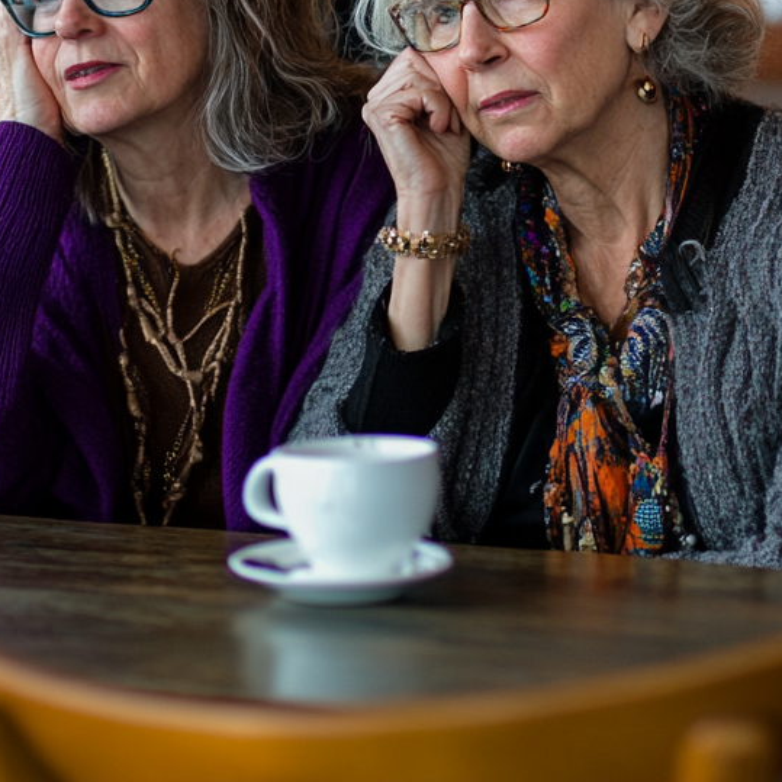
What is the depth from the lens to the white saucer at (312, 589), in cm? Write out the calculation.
Edge pixels: (227, 563), (452, 563)
Actual span across the view ≈ 16.5 cm
Span in the image = 452 − 227 = 225 px
Focal length ≈ 1900 px
Depth = focal length × actual span / span in the image = 1900 × 16.5 / 225 = 139.3 cm
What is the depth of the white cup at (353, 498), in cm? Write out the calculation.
Edge pixels: (243, 500), (437, 500)
Actual span across the view ≈ 13.9 cm
Span in the image = 437 − 243 = 194 px
Depth = focal length × actual span / span in the image = 1900 × 13.9 / 194 = 136.1 cm
